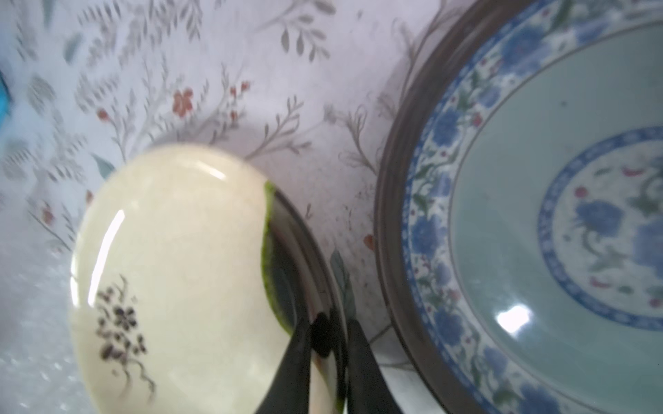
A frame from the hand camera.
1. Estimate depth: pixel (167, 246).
about 11.6cm
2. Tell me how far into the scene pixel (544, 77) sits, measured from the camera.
about 7.1cm
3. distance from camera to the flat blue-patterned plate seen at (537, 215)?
about 7.4cm
